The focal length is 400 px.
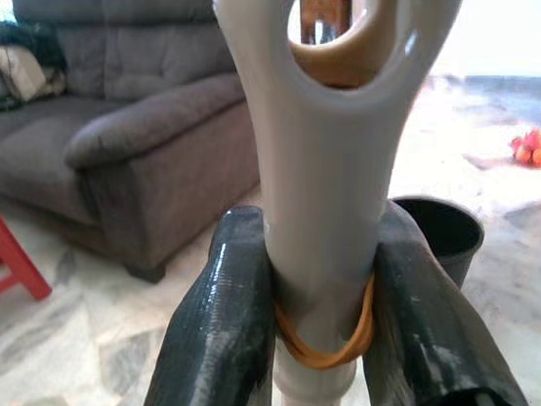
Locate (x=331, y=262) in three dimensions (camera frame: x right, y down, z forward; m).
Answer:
(0.010, 0.010, 0.067)

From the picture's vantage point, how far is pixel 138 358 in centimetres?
110.0

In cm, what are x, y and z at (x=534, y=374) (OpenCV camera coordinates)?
(63.2, 41.0, 93.7)

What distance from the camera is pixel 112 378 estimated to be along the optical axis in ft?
3.47

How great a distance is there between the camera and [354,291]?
7.3 cm

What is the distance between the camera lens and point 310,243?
66mm

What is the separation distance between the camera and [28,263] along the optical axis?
1300 millimetres

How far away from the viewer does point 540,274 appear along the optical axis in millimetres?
1206

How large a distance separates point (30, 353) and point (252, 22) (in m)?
1.35

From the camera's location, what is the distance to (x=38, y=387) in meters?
1.06

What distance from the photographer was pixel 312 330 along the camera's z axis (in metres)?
0.08

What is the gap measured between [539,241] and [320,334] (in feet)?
5.13

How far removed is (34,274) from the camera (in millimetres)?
1315

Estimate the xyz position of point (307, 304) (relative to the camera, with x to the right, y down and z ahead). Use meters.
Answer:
(0.007, 0.018, 0.071)
